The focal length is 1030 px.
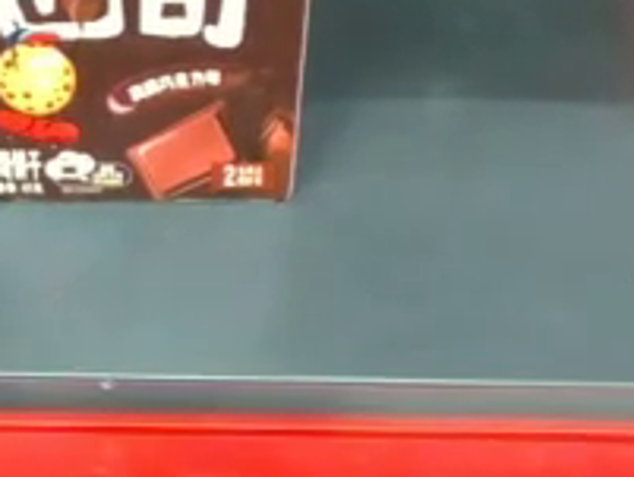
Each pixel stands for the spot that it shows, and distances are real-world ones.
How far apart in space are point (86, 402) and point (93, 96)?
3.30 inches

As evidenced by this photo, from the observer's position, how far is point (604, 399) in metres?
0.241

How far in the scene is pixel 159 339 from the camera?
9.45 inches

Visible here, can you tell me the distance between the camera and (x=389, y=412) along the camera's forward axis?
0.778ft

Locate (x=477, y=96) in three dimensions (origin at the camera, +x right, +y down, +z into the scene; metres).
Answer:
(0.051, -0.047, 0.355)

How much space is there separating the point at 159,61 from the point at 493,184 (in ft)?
0.344

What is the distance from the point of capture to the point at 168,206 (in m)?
0.286

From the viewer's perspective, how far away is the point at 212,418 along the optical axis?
0.754ft

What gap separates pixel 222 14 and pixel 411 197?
0.078 metres

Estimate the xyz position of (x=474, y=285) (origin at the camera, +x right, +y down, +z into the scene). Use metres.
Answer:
(0.038, 0.012, 0.268)

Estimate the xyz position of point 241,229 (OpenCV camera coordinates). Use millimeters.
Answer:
(-21, -2, 280)

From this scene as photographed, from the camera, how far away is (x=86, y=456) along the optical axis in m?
0.225

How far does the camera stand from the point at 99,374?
22.9cm

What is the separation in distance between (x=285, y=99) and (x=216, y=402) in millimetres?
86

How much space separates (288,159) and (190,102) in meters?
0.032

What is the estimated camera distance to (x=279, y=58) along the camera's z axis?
0.878ft

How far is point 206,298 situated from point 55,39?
76 millimetres

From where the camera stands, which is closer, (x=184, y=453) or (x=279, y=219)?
(x=184, y=453)

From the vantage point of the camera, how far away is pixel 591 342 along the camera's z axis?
253 millimetres
